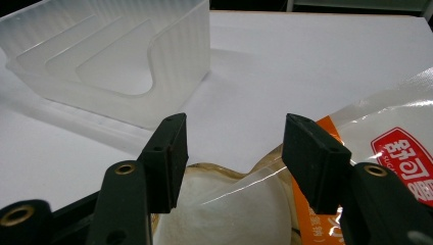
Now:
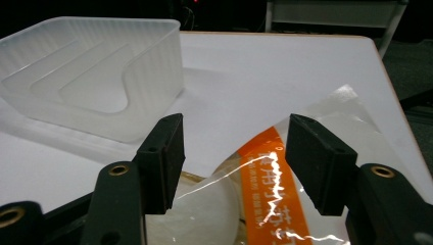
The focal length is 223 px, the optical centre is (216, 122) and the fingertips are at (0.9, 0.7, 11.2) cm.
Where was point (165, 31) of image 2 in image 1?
[191, 5]
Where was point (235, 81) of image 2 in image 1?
[266, 64]
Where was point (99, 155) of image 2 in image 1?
[118, 141]
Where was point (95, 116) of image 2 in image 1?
[116, 99]
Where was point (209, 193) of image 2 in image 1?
[254, 194]
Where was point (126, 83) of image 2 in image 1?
[152, 61]
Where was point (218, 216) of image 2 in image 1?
[265, 224]
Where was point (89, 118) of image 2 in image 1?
[109, 101]
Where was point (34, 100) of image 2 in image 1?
[50, 79]
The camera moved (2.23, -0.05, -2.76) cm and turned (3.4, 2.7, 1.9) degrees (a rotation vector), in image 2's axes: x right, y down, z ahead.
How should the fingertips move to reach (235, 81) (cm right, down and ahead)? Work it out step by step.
Same point in image 1: (266, 64)
Lens distortion: small
Without the rotation = (266, 64) rotated by (-3.4, -2.7, -1.9) degrees = (253, 77)
Shift in x = 253 - 235 = 18 px
Pixels from centre = 253 - 216 = 37 px
Depth = (focal length * move right - pixels from centre * move ahead) / shift = (223 * 2.23 - 37 * (-2.76)) / 18 = (497.29 - (-102.12)) / 18 = 599.41 / 18 = 33.3 cm
Right of the camera = (x - centre x) * depth / focal length = (235 - 216) * 33.3 / 223 = 2.8 cm
Down from the camera = (y - centre y) * depth / focal length = (81 - 122) * 33.3 / 223 = -6.1 cm
Offset = (right, down, depth) - fingertips = (2.8, -6.1, 33.3) - (0.9, 0.7, 11.2) = (1.9, -6.8, 22.1) cm
Between the fingers? no
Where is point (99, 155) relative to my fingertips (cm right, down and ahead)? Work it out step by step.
Same point in image 1: (118, 141)
Lens distortion: small
Without the rotation = (118, 141) rotated by (-3.4, -2.7, -1.9) degrees = (105, 159)
Shift in x = 105 - 99 = 6 px, too small to triangulate
Estimated depth ≈ 24.8 cm
Right of the camera ≈ -13.1 cm
Down from the camera ≈ 3.8 cm
Offset = (right, down, depth) - fingertips = (-13.1, 3.8, 24.8) - (0.9, 0.7, 11.2) = (-14.0, 3.1, 13.6) cm
Between the fingers? no
